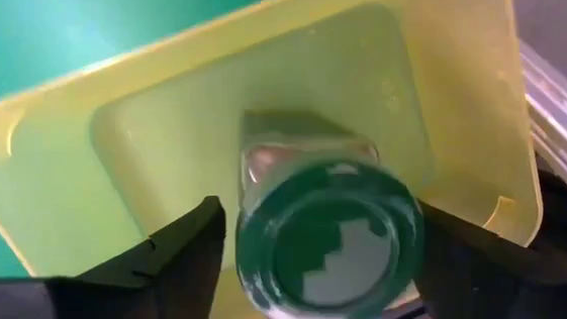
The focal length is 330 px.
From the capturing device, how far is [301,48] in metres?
0.16

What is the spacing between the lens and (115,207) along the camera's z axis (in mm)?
170

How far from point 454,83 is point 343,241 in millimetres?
114

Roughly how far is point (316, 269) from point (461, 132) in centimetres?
12.3

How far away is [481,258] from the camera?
67 mm

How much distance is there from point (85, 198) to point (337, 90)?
0.464 ft

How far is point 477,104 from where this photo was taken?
14.6 centimetres

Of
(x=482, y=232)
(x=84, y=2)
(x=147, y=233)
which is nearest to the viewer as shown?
(x=482, y=232)

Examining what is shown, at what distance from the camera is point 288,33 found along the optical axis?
160 millimetres

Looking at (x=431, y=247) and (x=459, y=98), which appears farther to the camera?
(x=459, y=98)

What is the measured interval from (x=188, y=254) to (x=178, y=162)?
0.10 m

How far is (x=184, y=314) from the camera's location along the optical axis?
0.235 feet

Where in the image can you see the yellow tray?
(44,174)

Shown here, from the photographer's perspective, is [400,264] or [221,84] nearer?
[400,264]

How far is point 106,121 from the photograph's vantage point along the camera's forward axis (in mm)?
159

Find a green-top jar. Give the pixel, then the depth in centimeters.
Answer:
(327, 239), 7.7 centimeters

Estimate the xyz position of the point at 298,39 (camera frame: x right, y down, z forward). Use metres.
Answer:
(0.007, -0.059, 0.161)

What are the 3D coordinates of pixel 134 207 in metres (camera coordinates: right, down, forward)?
(-0.079, 0.025, 0.172)

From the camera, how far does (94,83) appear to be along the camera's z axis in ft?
0.50
